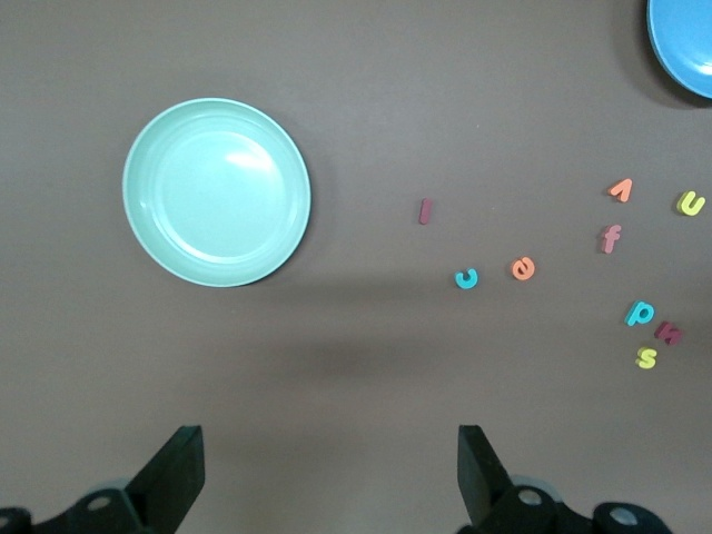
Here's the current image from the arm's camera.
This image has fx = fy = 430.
depth from camera for the spot at pixel x=272, y=240 Answer: approximately 19.0 in
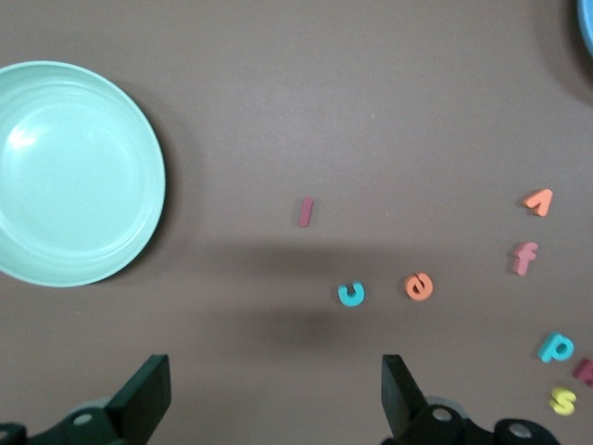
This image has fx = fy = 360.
depth from camera for the spot at pixel x=77, y=420 Answer: approximately 4.0 in
